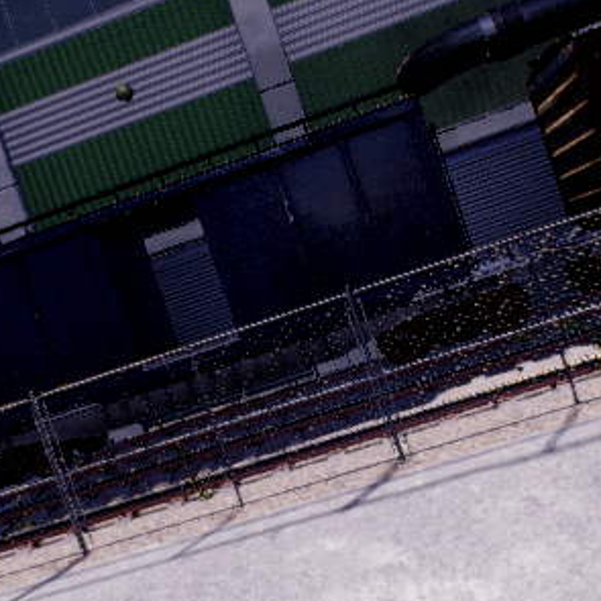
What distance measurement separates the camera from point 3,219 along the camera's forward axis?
17828 mm

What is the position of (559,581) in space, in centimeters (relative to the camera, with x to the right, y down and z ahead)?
(191, 208, 476)

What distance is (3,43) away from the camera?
18.0m

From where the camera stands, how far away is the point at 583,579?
4685 mm

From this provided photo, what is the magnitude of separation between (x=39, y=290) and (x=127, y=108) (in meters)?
6.98

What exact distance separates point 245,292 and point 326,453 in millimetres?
4553

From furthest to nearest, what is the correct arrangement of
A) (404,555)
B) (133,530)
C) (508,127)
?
(508,127) → (133,530) → (404,555)

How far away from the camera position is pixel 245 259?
1236 cm

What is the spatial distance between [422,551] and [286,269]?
7.37m

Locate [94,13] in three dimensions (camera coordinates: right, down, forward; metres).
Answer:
(-5.54, -7.67, 17.71)

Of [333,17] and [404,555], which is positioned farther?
[333,17]

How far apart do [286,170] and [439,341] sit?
431cm

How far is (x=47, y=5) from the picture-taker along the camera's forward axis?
17.8 m

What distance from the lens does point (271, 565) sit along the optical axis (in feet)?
20.1

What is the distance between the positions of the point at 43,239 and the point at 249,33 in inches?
320

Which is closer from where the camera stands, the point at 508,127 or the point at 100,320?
the point at 100,320

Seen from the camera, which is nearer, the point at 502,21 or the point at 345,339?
the point at 345,339

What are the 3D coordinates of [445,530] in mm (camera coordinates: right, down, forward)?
(1297, 2082, 5814)

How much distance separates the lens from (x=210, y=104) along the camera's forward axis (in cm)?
1746

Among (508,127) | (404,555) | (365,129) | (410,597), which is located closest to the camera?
(410,597)

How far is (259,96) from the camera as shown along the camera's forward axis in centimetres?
1734

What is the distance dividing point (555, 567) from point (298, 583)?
2149mm

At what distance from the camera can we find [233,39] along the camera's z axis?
56.9 ft
